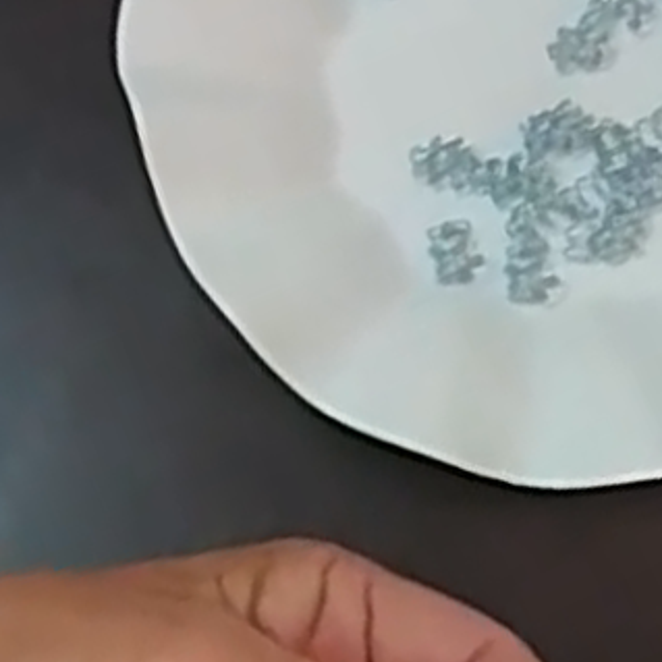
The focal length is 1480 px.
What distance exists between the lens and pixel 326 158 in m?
0.337

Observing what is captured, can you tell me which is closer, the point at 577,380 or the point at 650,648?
the point at 577,380

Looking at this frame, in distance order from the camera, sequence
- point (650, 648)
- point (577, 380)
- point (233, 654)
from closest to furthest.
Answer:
point (233, 654), point (577, 380), point (650, 648)

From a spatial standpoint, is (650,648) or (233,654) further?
(650,648)

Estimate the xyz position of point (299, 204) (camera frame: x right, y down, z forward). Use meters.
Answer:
(-0.007, -0.028, 0.331)

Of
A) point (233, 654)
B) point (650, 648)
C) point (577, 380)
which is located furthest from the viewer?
point (650, 648)

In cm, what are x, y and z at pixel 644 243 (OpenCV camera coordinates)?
(7.3, -2.0, 33.9)

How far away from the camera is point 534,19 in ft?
1.150

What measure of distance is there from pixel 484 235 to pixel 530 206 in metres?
0.013

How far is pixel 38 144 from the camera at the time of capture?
349 mm

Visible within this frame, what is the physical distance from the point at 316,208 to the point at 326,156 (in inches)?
0.54

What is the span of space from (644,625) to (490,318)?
0.101 meters

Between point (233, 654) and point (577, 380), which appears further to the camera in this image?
point (577, 380)

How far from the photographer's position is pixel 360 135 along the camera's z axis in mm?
340

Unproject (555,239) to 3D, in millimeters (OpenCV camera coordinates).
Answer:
(51, -21, 338)

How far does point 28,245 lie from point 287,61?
0.074 meters

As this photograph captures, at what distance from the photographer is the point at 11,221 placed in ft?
1.138

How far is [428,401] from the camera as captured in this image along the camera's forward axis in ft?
1.039

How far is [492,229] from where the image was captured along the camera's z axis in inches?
13.29

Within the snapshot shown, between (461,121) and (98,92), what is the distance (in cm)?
8.6

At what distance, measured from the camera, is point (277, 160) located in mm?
333

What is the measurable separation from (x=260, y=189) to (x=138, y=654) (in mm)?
121

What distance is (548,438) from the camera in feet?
1.037
